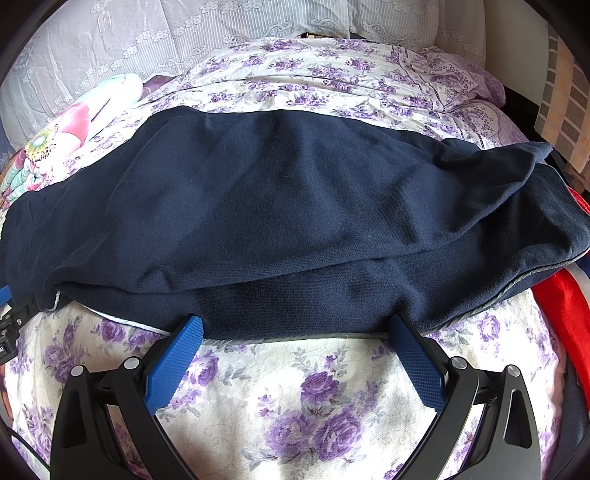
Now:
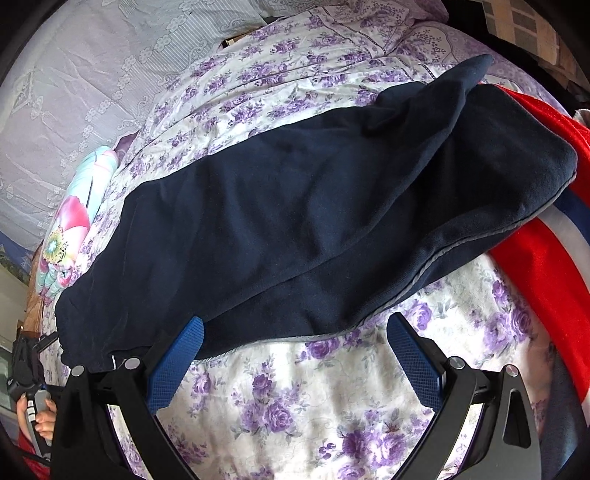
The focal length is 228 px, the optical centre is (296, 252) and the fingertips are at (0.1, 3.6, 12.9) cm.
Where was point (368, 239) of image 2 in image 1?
[452, 246]
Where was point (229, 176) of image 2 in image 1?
[307, 135]
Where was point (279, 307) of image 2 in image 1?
[367, 287]
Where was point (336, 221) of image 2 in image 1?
[427, 219]
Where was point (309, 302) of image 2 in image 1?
[397, 291]
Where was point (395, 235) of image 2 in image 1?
[471, 252]
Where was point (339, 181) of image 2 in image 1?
[426, 187]
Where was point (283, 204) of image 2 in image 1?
[370, 183]
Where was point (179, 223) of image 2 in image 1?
[219, 158]
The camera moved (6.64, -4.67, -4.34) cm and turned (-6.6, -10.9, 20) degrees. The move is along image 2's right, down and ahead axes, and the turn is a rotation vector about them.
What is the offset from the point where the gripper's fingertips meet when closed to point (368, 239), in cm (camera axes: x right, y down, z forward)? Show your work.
Match in image 1: (452, 246)
Lens distortion: too large to triangulate
Depth by eye: about 14.4 cm
Right of the camera: about 4.7 cm
Down from the camera: about -0.8 cm
Offset = (right, down, depth) - fingertips = (4.7, -0.8, 14.4) - (0.1, 3.6, 12.9) = (4.6, -4.4, 1.5) cm
Is that point where the fingertips would close? no
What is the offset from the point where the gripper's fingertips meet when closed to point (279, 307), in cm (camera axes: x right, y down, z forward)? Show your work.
Match in image 1: (367, 287)
Lens distortion: small
With the camera's turn undone = (367, 287) rotated by (6.6, 10.9, -20) degrees = (421, 226)
Parallax in x = 421 - 279 = 142 px
Pixels from centre = 421 - 296 = 125 px
Depth = (focal length * move right - pixels from centre * move ahead) / parallax = (228 * 6.64 - 125 * (-4.34)) / 142 = (1513.92 - (-542.5)) / 142 = 2056.42 / 142 = 14.5 cm
Right of the camera = (x - centre x) * depth / focal length = (279 - 296) * 14.5 / 228 = -1.1 cm
Down from the camera = (y - centre y) * depth / focal length = (307 - 252) * 14.5 / 228 = 3.5 cm
Offset = (right, down, depth) - fingertips = (-1.1, 3.5, 14.5) - (0.1, 3.6, 12.9) = (-1.2, -0.1, 1.6) cm
Is that point where the fingertips would close? maybe
